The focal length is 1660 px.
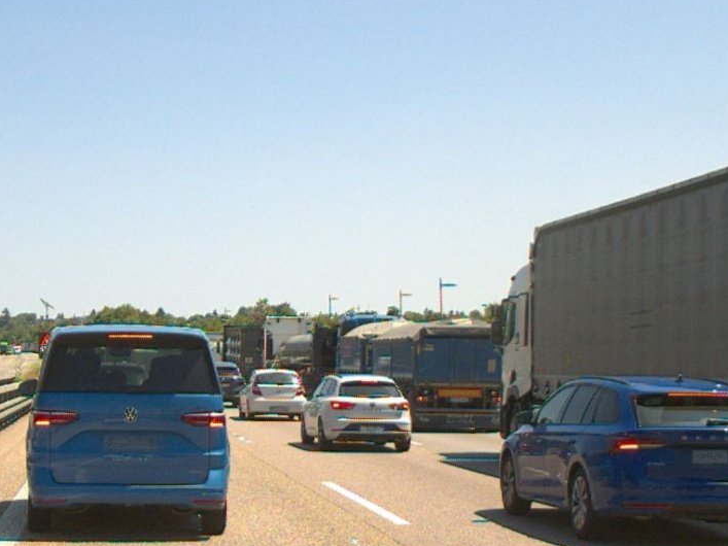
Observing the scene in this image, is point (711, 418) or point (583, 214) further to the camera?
point (583, 214)

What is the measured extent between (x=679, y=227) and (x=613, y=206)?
2.87 meters

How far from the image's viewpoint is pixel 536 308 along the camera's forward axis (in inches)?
1193

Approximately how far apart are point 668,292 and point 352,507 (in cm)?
654

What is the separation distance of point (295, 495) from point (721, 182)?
649cm

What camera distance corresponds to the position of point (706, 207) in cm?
2211

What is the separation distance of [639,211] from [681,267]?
2.00 metres

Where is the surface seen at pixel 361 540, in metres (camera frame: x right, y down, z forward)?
(-0.02, 2.35, 15.38)

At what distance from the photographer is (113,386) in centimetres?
1453

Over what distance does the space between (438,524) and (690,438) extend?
337cm

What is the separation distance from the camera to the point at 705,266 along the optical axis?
875 inches

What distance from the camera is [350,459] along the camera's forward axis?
96.2 ft

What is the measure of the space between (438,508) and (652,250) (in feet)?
21.7

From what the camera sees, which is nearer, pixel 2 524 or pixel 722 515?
pixel 722 515

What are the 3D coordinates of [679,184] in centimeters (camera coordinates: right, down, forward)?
(418, -110, 2309)

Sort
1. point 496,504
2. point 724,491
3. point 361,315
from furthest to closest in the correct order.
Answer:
point 361,315
point 496,504
point 724,491

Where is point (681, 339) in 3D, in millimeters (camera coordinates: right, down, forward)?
(4183, 853, 22879)

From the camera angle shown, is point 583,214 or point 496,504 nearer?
point 496,504

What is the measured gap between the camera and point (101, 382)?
1438cm

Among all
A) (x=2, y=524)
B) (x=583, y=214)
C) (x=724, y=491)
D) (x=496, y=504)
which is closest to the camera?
(x=724, y=491)

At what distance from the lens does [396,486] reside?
2269 cm

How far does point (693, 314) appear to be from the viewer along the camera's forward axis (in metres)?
22.6

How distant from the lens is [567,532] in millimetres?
16490
